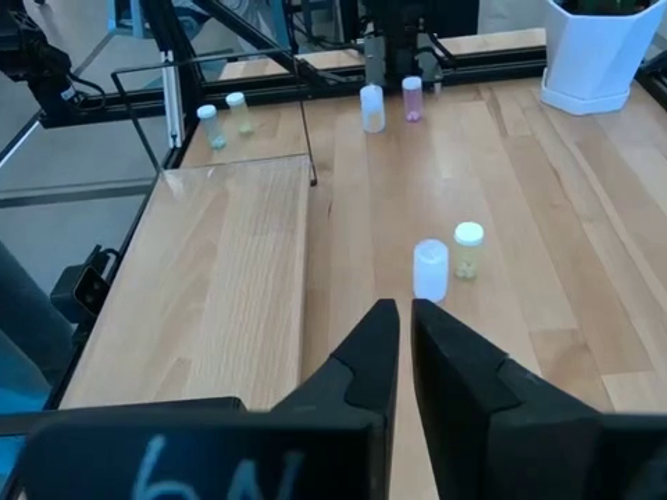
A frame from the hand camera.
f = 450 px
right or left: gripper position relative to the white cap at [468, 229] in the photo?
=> Left
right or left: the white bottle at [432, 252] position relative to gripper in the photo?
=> Right
